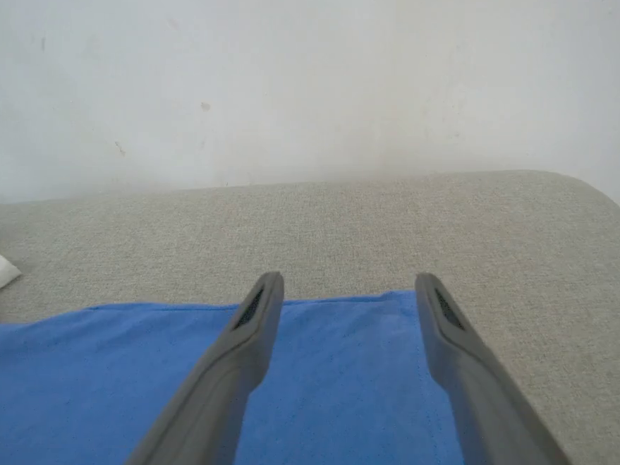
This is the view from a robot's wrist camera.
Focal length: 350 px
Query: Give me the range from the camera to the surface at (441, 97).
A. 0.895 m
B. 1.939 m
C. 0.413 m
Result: C.
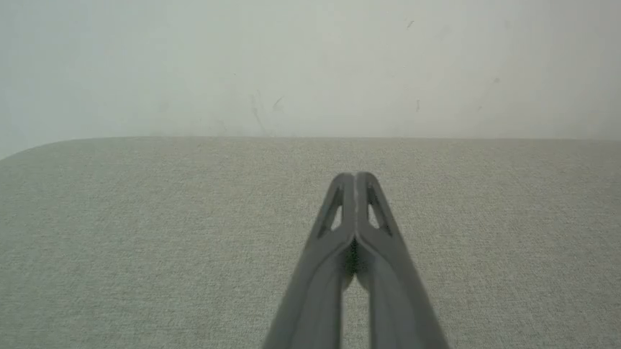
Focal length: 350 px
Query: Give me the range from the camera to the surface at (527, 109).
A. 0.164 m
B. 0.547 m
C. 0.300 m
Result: B.
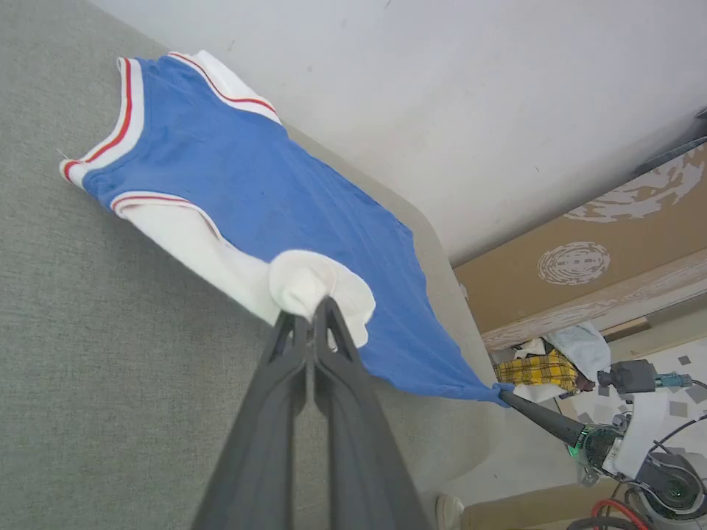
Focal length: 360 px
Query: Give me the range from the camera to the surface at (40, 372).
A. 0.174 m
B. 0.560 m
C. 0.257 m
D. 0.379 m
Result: A.
